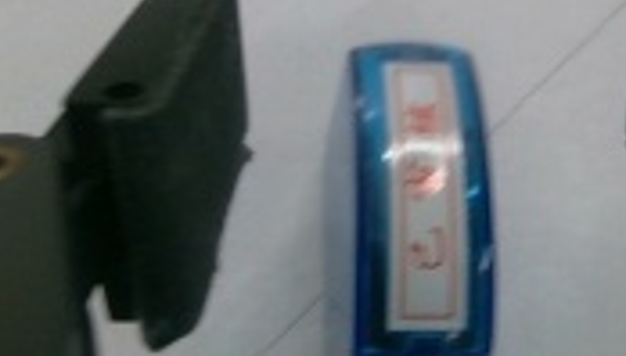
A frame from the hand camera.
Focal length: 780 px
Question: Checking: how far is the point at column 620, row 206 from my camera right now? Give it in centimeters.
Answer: 16.6

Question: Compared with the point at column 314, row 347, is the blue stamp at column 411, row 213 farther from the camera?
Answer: no

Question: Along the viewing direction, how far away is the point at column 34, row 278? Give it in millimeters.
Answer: 66

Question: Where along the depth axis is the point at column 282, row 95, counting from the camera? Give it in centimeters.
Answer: 17.2

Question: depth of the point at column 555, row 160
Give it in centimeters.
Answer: 16.9

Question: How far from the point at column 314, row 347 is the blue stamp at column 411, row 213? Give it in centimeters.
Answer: 5.7

